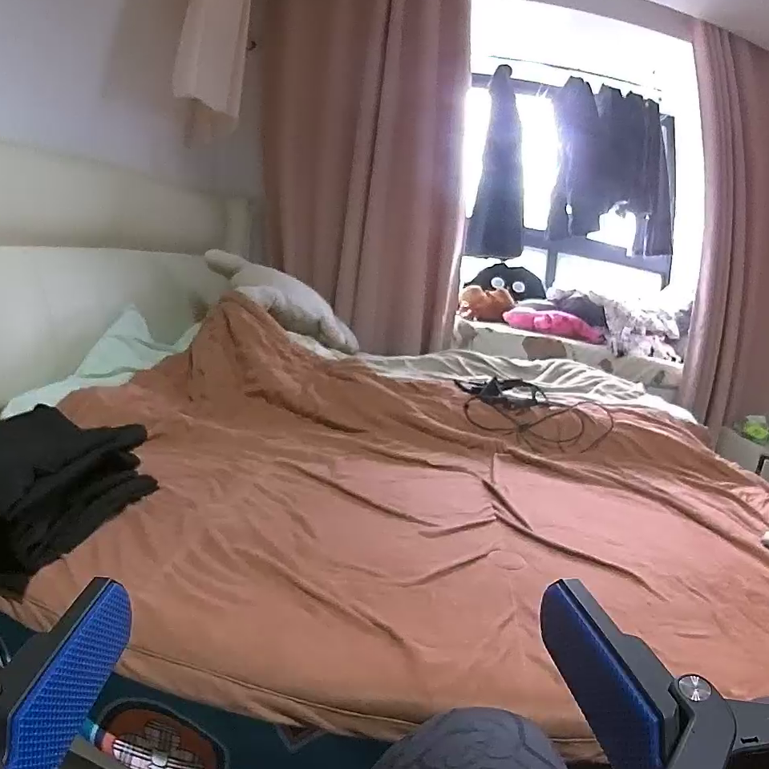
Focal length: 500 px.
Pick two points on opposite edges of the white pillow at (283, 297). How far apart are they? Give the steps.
Real span ≈ 56.1 cm
Endpoints: (225, 251), (354, 352)
Apparent span = sqrt((354 - 225)^2 + (352 - 251)^2) = 164 px
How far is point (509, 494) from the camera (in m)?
0.842
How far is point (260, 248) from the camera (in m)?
2.057
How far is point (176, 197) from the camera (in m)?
1.563
